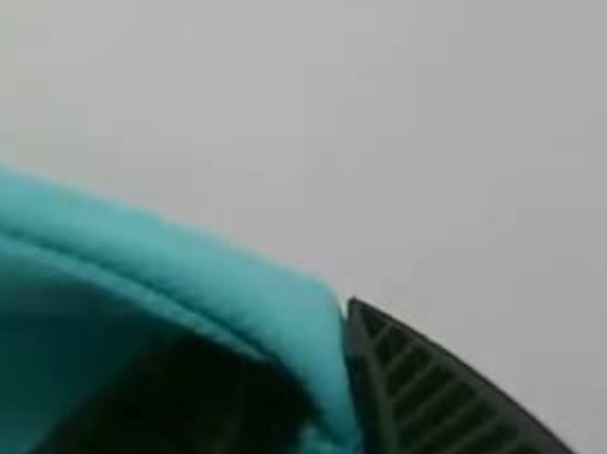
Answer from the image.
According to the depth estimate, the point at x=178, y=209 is 579 millimeters from the camera.
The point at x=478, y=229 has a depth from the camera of 624 millimeters.
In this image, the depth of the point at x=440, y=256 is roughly 625 millimeters.
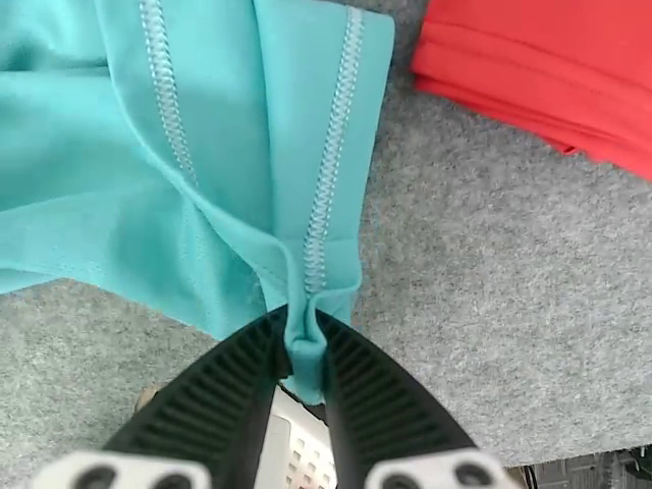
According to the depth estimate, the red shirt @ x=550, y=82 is 148 millimeters from the camera.
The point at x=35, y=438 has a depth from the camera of 250 millimeters.
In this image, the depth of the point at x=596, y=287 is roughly 212 millimeters.
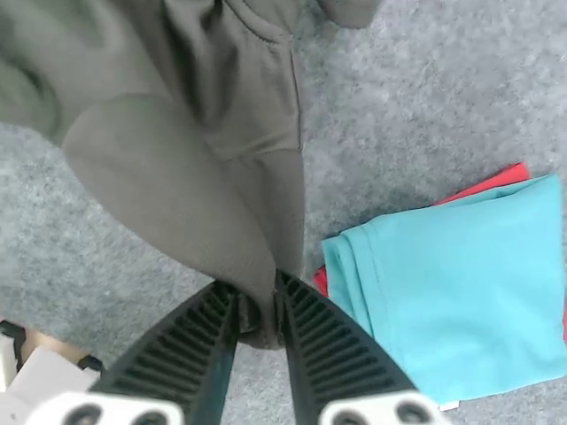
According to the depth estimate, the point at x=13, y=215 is 231 millimeters from the camera.
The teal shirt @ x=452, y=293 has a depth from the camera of 266 millimeters.
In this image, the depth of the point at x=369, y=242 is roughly 245 millimeters.
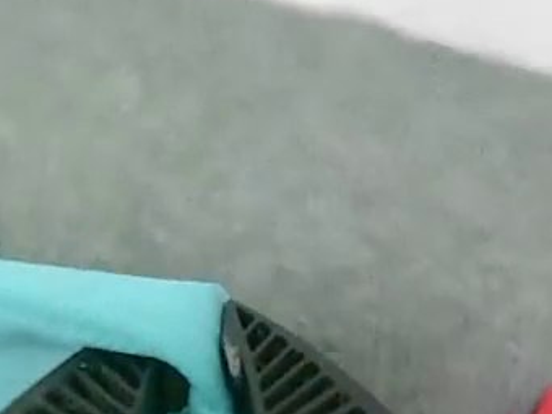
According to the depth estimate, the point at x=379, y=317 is 401 millimeters from the camera.
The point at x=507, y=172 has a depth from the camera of 475 millimeters.
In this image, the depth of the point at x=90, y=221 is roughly 390 millimeters.
